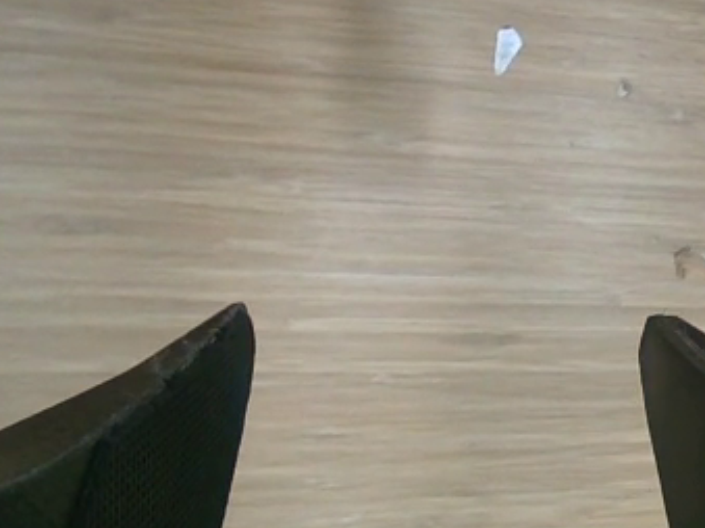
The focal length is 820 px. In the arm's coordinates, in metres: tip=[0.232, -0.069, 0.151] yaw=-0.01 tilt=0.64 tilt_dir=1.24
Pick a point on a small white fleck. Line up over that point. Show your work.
Small white fleck: at (508, 40)
Going straight down, the gripper lands at: (363, 167)
Error right in the picture ~ 0.051 m
Error up in the picture ~ 0.043 m
Picture right, in the arm's axes = (cos(yaw), sin(yaw)) = (cos(-0.01), sin(-0.01)) = (1.000, -0.010)
Picture up, in the arm's axes = (-sin(yaw), cos(yaw)) = (0.010, 1.000)
Move = error right * picture right + error up * picture up = 0.051 * (1.000, -0.010) + 0.043 * (0.010, 1.000) = (0.051, 0.042) m
Target = tip + move = (0.232, -0.069) + (0.051, 0.042) = (0.283, -0.027) m
Distance to move = sqrt(0.051**2 + 0.042**2) = 0.066 m
Lined up before moving (within 0.02 m)? 0.066 >= 0.02, so no
